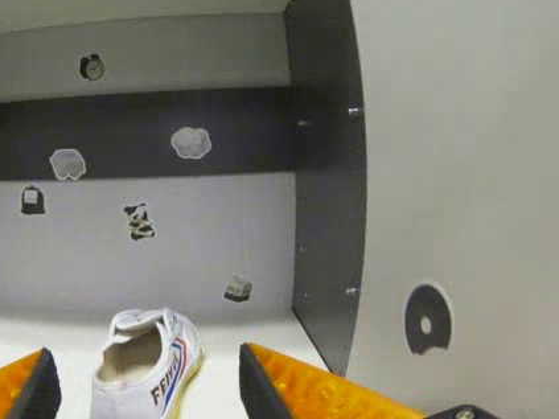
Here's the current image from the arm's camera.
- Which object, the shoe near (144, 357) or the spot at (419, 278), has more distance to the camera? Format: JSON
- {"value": "shoe near (144, 357)"}
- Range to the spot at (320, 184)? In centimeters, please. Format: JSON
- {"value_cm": 43.9}
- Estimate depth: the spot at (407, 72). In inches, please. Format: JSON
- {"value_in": 8.0}
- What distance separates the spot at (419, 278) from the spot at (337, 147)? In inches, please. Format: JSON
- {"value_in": 7.7}
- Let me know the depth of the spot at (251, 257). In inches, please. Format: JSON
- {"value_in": 22.2}
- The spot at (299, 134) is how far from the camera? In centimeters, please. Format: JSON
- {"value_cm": 51.1}
